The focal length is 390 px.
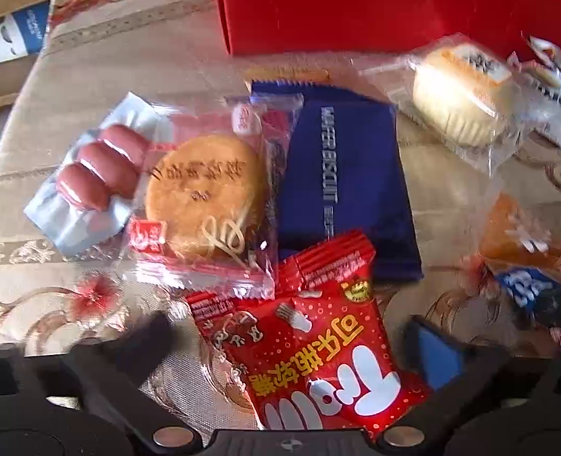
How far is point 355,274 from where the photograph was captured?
0.140 m

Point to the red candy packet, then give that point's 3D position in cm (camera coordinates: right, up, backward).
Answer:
(318, 349), at (1.3, -4.3, -13.2)

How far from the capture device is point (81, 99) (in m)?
0.234

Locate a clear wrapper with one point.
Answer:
(202, 197)

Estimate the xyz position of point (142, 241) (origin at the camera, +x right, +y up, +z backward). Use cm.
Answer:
(-5.5, -0.5, -14.9)

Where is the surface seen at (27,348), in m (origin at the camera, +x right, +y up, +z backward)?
(-0.117, -0.056, -0.148)

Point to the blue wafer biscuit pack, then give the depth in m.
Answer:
[344,181], 0.173 m

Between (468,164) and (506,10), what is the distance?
0.127m

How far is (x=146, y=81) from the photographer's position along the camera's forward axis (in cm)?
23.8

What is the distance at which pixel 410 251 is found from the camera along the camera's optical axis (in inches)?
6.40

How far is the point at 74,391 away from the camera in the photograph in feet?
0.247

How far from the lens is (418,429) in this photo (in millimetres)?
60

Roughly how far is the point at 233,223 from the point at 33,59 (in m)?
0.646

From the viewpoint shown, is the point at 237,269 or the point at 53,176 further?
the point at 53,176

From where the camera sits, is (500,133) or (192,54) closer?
(500,133)

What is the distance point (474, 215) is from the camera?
0.179 metres

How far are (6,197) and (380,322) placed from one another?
21.7 centimetres

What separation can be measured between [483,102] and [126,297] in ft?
0.629

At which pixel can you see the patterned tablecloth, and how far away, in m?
(93,51), 0.267 m

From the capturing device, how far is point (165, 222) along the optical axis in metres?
0.149
